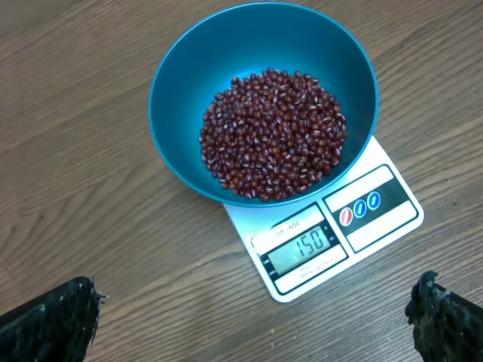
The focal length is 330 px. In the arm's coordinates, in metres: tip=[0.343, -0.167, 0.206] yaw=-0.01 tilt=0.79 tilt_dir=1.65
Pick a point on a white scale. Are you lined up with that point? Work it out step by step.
White scale: at (308, 238)
Spot straight below the gripper: (276, 295)
Error right in the image ≈ 0.028 m
Error up in the image ≈ 0.047 m
Image right, in the arm's axes = (cos(yaw), sin(yaw)) = (cos(-0.01), sin(-0.01)) = (1.000, -0.010)
Image up, in the arm's axes = (-sin(yaw), cos(yaw)) = (0.010, 1.000)
Move = error right * image right + error up * image up = 0.028 * (1.000, -0.010) + 0.047 * (0.010, 1.000) = (0.028, 0.047) m
Target = tip + move = (0.343, -0.167) + (0.028, 0.047) = (0.371, -0.120) m
Distance to move = sqrt(0.028^2 + 0.047^2) = 0.055 m
Lined up (within 0.02 m)? 0.055 >= 0.02, so no
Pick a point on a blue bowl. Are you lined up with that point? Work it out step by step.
Blue bowl: at (260, 36)
Spot straight below the gripper: (276, 295)
Error right in the image ≈ -0.011 m
Error up in the image ≈ 0.213 m
Image right, in the arm's axes = (cos(yaw), sin(yaw)) = (cos(-0.01), sin(-0.01)) = (1.000, -0.010)
Image up, in the arm's axes = (-sin(yaw), cos(yaw)) = (0.010, 1.000)
Move = error right * image right + error up * image up = -0.011 * (1.000, -0.010) + 0.213 * (0.010, 1.000) = (-0.009, 0.213) m
Target = tip + move = (0.343, -0.167) + (-0.009, 0.213) = (0.334, 0.046) m
Distance to move = sqrt((-0.009)^2 + 0.213^2) = 0.213 m
Lined up (within 0.02 m)? 0.213 >= 0.02, so no
